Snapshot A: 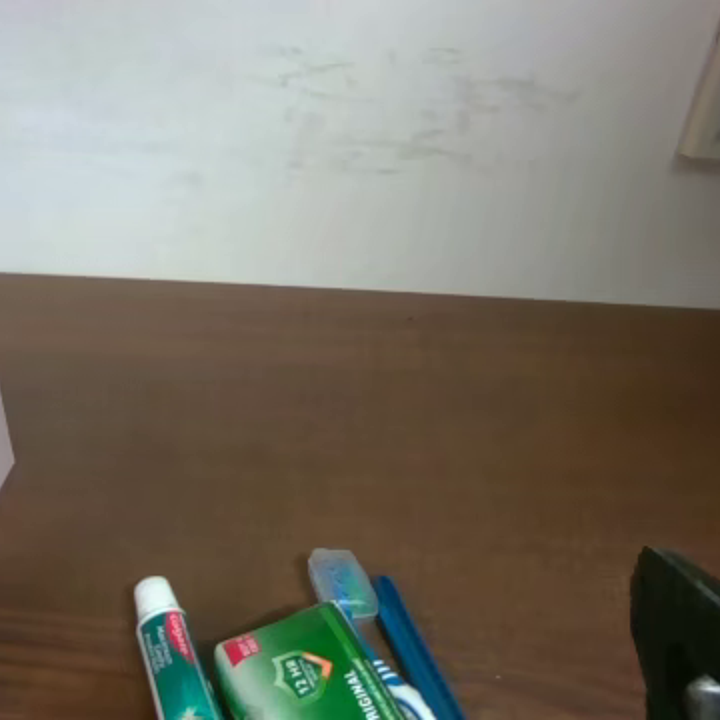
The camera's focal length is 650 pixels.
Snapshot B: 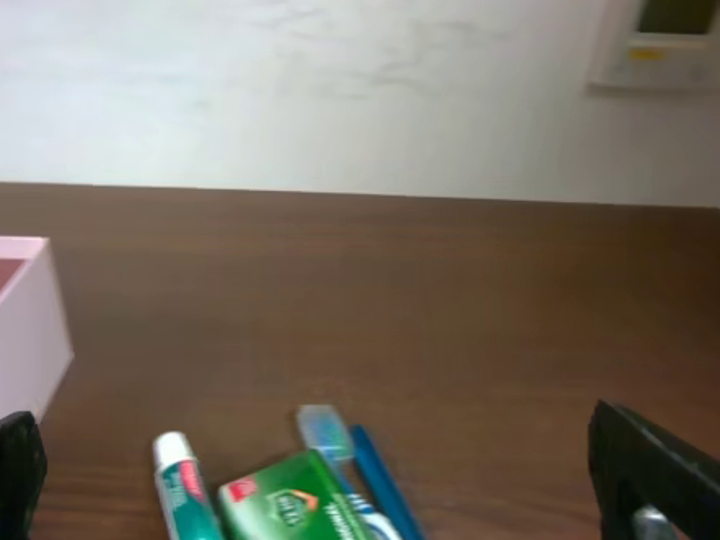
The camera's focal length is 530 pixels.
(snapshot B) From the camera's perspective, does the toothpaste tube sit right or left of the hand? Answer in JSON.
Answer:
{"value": "left"}
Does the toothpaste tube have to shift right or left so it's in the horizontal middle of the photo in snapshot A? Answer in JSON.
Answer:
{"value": "right"}
